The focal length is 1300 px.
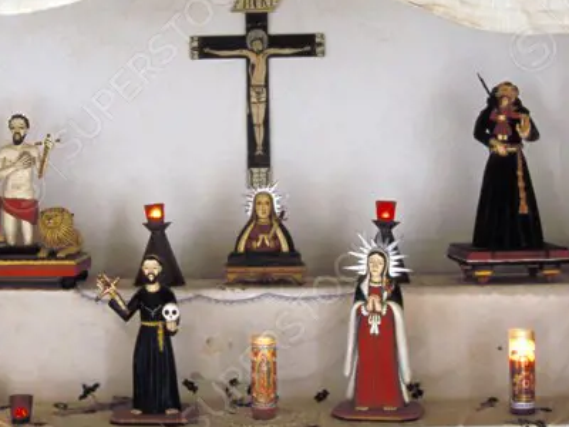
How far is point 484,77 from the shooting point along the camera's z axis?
461 cm

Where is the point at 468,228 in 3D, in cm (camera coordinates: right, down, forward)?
(65, 5, 465)

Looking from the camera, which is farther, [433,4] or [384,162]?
[384,162]

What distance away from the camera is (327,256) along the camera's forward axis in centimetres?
464

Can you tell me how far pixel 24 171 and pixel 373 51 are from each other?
4.27 ft

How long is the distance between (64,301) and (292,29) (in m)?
1.24

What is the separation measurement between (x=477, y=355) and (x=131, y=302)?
115cm

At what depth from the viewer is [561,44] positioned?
4.65 metres

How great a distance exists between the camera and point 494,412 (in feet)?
13.6

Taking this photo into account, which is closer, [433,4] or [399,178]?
[433,4]

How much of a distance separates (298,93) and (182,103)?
1.35 ft

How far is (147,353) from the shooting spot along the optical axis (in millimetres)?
4030

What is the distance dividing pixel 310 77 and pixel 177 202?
25.7 inches

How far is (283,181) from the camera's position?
15.2 ft

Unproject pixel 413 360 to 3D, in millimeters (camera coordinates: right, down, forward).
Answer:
(420, 478, 4305)

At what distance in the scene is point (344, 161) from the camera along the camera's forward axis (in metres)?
4.64

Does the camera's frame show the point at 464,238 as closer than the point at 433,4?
No

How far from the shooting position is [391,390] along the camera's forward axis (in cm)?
405

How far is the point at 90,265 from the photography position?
14.8ft

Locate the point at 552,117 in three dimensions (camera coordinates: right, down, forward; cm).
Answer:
(96, -34, 465)

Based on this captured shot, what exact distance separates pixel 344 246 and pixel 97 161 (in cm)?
93
